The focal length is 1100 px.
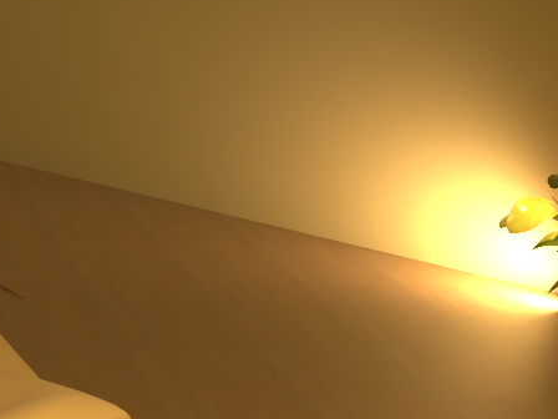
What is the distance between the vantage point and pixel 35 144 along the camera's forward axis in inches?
199

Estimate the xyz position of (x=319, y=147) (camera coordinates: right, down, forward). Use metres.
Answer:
(0.16, -0.25, 4.50)

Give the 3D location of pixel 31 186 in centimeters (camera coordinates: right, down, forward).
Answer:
(-107, -10, 473)

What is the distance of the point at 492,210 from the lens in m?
4.27

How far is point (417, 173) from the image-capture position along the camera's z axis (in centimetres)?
436

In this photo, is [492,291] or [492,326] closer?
[492,326]

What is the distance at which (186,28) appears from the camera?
183 inches

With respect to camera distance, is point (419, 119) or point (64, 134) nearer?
point (419, 119)

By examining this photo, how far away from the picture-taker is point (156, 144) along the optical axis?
480 centimetres

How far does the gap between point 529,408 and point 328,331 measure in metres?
0.67

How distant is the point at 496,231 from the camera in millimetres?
4274

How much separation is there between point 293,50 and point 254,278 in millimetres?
1089

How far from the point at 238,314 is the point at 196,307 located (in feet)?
0.44

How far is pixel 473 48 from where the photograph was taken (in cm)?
419

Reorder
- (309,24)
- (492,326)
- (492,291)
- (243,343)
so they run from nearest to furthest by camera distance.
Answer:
(243,343) < (492,326) < (492,291) < (309,24)

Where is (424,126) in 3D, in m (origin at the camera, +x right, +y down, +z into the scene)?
(0.57, -0.32, 4.32)

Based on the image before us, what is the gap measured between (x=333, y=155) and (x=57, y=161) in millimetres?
1342

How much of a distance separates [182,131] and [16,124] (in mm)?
870

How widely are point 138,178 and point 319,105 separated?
92cm

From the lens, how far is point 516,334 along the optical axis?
3662 mm

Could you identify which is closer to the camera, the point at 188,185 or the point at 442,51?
the point at 442,51

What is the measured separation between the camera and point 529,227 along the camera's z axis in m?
1.26

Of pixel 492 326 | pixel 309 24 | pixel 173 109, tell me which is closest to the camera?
pixel 492 326
